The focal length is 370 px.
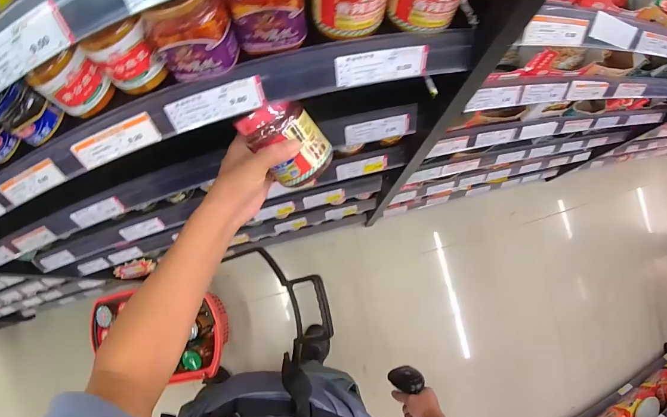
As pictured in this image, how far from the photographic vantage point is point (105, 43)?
235 mm

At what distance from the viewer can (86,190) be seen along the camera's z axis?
0.449 metres

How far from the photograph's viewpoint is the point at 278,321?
4.478ft

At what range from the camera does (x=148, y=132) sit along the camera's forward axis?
0.333 meters

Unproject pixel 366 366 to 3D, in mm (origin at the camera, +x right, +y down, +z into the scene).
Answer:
(125, 578, 1254)

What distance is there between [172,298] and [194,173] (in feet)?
0.709

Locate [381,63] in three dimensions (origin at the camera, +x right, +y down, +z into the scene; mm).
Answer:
(48, -148, 349)

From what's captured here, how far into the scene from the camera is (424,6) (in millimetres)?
290

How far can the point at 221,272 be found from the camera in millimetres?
1354

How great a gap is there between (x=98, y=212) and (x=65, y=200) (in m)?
0.060

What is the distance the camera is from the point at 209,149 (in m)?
0.479

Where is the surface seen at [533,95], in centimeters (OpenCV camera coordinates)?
(31.2, -18.8, 49.7)

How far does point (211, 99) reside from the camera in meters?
0.330

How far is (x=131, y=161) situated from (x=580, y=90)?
0.700 meters

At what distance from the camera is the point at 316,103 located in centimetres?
48.0

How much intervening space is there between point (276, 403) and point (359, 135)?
0.373 metres

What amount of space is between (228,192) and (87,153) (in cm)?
16.5

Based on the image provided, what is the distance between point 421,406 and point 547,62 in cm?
62.6
